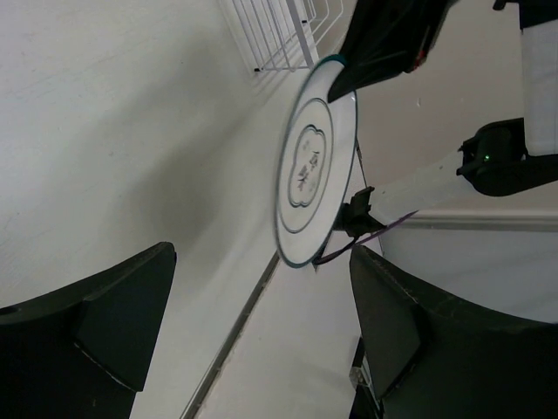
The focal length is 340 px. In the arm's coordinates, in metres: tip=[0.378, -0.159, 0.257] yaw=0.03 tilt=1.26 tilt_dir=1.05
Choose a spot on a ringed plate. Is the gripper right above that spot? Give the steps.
Ringed plate: pixel (313, 170)
Where the gripper would land: (15, 242)
Error right in the picture ≈ 0.158 m
Error up in the picture ≈ 0.065 m
Picture right, in the arm's axes = (cos(yaw), sin(yaw)) = (cos(0.03), sin(0.03)) = (1.000, 0.030)
Picture up, in the arm's axes = (-sin(yaw), cos(yaw)) = (-0.030, 1.000)
Move = error right × picture right + error up × picture up = 0.158 × (1.000, 0.030) + 0.065 × (-0.030, 1.000) = (0.156, 0.070) m
New position = tip + move = (0.378, -0.159) + (0.156, 0.070) = (0.534, -0.089) m
Distance to move = √(0.156² + 0.070²) = 0.171 m
Lined up (within 0.02 m)? 0.171 ≥ 0.02, so no
